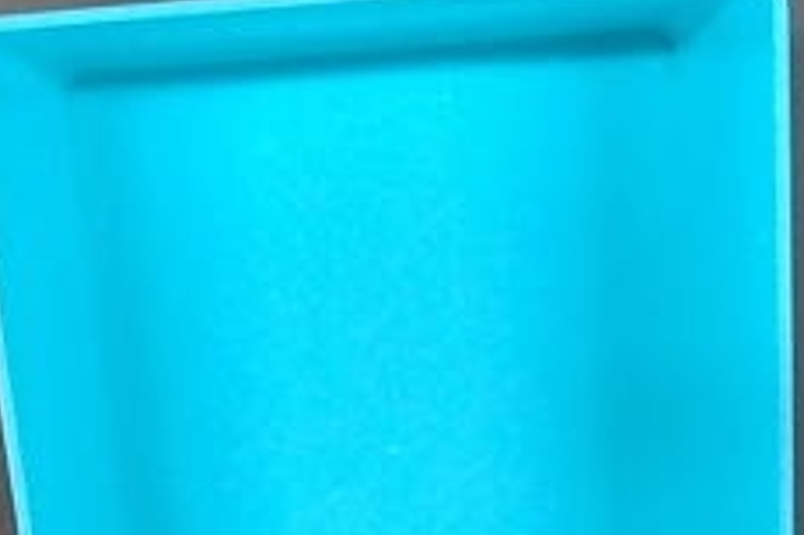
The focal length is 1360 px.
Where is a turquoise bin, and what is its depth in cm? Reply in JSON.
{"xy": [393, 288], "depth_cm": 44.1}
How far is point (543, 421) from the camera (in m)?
0.452
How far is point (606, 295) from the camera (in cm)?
44.2
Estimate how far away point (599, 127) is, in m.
0.429
